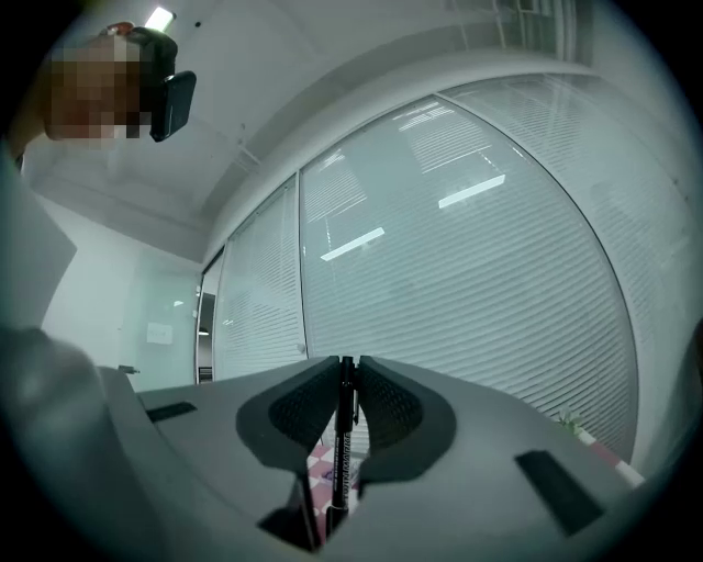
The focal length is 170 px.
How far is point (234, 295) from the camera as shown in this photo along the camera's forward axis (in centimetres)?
108.3

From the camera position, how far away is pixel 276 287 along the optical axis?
2.735 ft

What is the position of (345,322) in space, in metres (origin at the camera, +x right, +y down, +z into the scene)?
(-0.029, 0.153, 0.574)

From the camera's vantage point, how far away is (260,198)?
4.261ft

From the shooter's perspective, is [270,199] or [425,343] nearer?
[425,343]

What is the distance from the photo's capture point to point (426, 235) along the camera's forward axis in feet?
1.66

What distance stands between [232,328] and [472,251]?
54.49 inches

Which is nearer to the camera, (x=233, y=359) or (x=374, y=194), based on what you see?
(x=374, y=194)

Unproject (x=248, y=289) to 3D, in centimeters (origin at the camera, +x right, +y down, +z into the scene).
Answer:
(-69.4, 7.0, 99.2)

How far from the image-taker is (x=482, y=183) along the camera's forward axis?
1.433ft

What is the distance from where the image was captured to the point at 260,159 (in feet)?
5.80

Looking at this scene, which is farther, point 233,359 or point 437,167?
point 233,359

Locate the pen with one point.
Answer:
(342,445)

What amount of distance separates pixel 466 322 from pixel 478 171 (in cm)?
52.3

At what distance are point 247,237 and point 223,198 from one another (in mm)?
1733

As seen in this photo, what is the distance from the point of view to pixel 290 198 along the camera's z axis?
3.487ft

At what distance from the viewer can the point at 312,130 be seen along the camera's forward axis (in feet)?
4.16

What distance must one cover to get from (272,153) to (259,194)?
0.84m
